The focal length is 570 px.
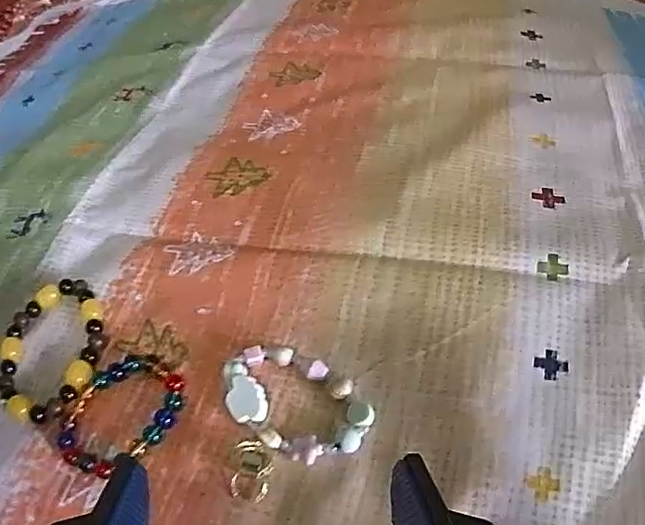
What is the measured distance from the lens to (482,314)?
10.33 inches

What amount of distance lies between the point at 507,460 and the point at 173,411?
0.148 m

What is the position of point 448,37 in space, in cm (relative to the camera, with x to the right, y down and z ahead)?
(11.1, -19.7, 46.3)

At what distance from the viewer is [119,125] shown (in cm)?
42.9

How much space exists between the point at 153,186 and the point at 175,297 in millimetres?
105

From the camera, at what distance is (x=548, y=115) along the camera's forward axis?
1.217 ft

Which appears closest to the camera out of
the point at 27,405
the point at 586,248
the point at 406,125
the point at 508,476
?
the point at 508,476

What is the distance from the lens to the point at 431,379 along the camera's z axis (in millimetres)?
243

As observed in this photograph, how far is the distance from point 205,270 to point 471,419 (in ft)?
0.528

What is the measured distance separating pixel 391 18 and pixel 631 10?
0.271 metres

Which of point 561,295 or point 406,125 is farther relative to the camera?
point 406,125

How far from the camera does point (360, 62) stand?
445 millimetres

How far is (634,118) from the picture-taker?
36.3 centimetres

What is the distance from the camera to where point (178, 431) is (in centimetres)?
24.0

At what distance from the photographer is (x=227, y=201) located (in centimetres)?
34.6

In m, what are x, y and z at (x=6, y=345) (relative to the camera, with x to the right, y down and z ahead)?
(-0.171, 0.041, 0.273)

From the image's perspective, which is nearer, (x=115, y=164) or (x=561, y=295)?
(x=561, y=295)

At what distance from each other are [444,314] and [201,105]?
267 millimetres

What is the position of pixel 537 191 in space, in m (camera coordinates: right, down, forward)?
(0.126, -0.044, 0.317)

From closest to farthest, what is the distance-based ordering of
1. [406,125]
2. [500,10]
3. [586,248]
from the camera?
[586,248] < [406,125] < [500,10]

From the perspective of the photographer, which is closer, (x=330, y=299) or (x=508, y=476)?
(x=508, y=476)

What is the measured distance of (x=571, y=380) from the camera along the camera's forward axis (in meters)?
0.233

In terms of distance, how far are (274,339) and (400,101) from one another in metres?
0.215
